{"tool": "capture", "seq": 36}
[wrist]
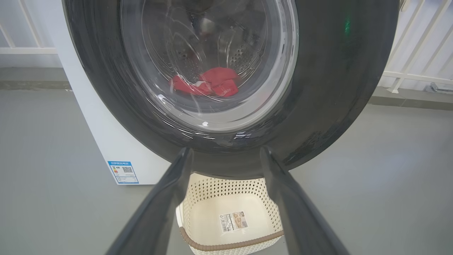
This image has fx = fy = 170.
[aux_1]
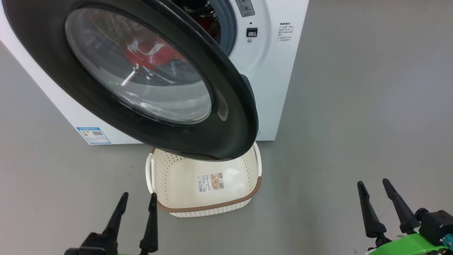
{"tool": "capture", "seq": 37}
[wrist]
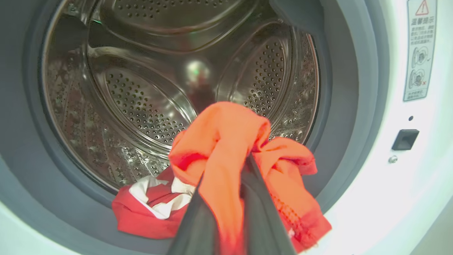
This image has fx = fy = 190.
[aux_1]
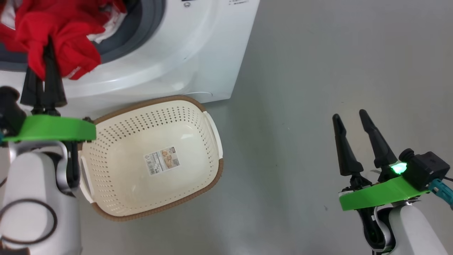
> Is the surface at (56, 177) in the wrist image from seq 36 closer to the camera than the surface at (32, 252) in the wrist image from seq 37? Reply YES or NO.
NO
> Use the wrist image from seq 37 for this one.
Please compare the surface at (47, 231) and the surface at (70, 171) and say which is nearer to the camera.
surface at (47, 231)
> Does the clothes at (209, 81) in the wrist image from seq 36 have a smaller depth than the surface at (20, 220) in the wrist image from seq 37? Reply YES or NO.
NO
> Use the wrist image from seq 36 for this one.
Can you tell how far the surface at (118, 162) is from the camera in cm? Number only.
52
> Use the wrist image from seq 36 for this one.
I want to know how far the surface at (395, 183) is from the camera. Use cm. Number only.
73
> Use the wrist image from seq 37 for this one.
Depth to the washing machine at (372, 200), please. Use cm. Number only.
21
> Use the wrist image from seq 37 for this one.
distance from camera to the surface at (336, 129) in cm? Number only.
18
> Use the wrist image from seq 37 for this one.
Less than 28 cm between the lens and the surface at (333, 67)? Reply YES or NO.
YES
